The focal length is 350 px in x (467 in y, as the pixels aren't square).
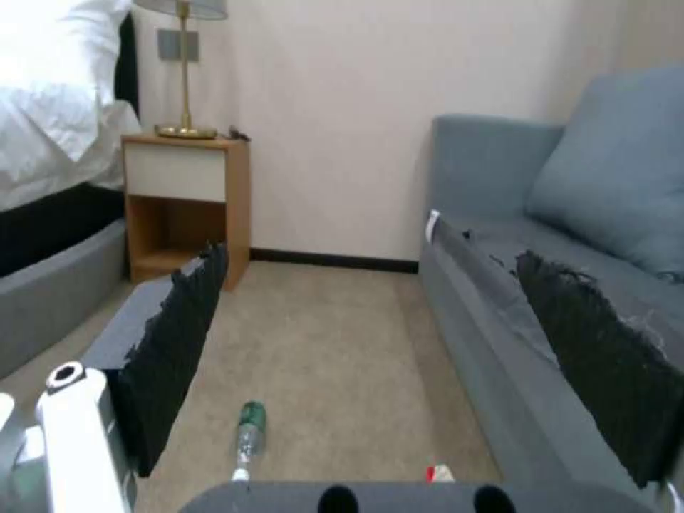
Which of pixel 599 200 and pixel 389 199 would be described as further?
pixel 389 199

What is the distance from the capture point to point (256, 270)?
1.565 m

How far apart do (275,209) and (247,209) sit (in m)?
0.129

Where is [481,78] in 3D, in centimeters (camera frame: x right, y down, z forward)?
(60.5, -59.0, 151.3)

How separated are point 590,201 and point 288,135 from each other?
3.832 ft

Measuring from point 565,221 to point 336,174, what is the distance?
0.916m

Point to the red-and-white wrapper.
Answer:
(439, 473)

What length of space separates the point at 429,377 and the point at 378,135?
2.890 ft

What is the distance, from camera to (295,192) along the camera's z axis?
1.612m

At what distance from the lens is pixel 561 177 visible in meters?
1.213

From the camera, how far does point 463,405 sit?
925mm

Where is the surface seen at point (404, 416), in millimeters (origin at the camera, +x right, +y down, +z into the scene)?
(153, 301, 871)

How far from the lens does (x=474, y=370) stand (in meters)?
0.886

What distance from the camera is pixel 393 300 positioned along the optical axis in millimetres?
1420

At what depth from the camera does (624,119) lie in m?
1.056

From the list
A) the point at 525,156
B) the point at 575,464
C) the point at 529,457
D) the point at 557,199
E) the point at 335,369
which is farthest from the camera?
the point at 525,156

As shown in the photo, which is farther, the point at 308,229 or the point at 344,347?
the point at 308,229

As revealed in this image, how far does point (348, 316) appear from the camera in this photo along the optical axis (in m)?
1.279
